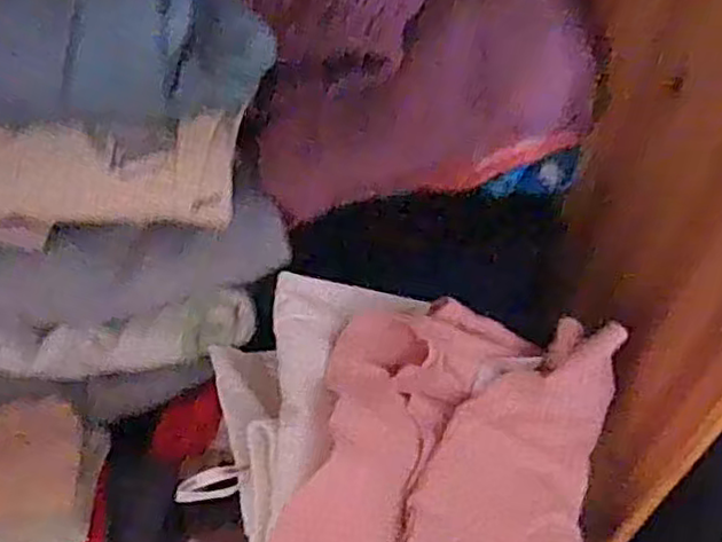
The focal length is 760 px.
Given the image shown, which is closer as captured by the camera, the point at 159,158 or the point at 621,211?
the point at 159,158

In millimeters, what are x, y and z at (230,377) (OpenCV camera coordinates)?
(-73, 59, 411)

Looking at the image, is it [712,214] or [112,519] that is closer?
[712,214]

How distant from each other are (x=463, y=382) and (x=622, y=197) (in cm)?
14.6

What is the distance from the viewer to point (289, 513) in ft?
1.003

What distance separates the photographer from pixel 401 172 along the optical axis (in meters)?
0.494

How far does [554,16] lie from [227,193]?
219 mm

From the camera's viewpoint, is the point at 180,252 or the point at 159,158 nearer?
the point at 159,158

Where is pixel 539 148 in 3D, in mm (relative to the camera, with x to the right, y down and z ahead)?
(108, -73, 499)

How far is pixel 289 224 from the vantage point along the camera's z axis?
0.481 meters

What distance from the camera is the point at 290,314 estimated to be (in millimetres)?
374

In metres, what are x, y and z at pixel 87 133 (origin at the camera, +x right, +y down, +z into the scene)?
(-0.139, -0.068, 0.385)

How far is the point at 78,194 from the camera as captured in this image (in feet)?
1.279

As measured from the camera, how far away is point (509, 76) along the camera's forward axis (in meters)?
0.484

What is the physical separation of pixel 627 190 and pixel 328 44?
19.2 cm

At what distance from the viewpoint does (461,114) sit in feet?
1.607

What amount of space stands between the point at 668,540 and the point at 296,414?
313 millimetres

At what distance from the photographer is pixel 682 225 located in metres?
0.398

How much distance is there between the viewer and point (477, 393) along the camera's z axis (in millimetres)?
406

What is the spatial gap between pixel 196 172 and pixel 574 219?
0.247 meters
